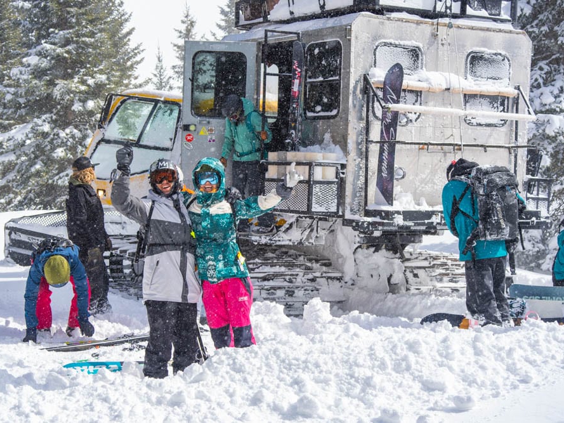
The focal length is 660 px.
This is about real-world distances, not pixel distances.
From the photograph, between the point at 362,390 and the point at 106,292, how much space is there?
399cm

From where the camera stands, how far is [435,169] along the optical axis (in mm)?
8368

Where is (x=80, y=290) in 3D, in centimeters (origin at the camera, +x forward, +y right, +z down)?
(644, -197, 77)

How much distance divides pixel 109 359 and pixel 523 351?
339 centimetres

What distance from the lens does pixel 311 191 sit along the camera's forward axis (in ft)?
24.5

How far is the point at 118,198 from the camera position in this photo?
188 inches

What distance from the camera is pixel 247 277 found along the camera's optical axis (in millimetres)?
5181

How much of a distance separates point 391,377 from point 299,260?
447 centimetres

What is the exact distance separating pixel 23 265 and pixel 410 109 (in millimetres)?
8105

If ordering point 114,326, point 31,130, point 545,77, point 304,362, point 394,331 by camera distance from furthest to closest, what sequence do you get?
point 31,130
point 545,77
point 114,326
point 394,331
point 304,362

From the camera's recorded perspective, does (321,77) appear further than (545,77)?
No

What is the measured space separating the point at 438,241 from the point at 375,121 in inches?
549

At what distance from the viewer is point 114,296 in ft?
28.1

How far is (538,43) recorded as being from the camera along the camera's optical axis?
1752 centimetres

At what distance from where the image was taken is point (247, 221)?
27.4 feet

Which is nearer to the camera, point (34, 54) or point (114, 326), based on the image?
point (114, 326)

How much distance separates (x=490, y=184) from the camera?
20.2 feet

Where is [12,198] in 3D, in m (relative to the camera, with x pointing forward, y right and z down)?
(27.55, -11.28, -0.53)

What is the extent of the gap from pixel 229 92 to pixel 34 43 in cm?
2081

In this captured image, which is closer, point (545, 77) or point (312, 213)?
point (312, 213)

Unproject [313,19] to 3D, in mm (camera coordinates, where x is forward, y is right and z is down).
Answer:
(8537, 409, -2478)

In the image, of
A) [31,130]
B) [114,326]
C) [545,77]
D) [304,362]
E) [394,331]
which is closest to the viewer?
[304,362]

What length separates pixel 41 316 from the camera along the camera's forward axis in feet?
21.3
